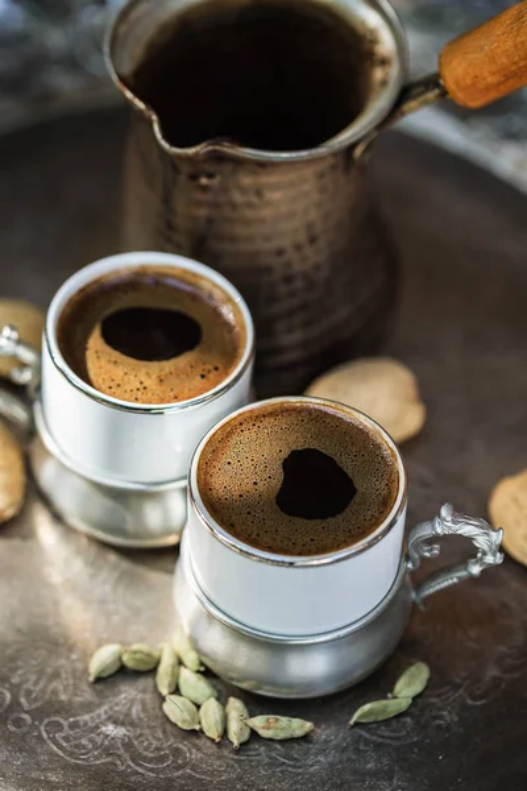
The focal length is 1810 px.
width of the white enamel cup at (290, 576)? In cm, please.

For the white enamel cup at (290, 576), the width is 5.2 cm.

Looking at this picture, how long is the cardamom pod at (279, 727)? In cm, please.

The actual length of the cardamom pod at (279, 727) is close to 1.7 cm.

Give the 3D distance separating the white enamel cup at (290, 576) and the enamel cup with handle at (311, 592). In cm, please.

Straight-line distance, the white enamel cup at (290, 576) to the enamel cup with handle at (311, 592): 0.8 cm.

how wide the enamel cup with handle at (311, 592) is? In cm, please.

The width across the enamel cup with handle at (311, 592) works out to 8.3 cm.

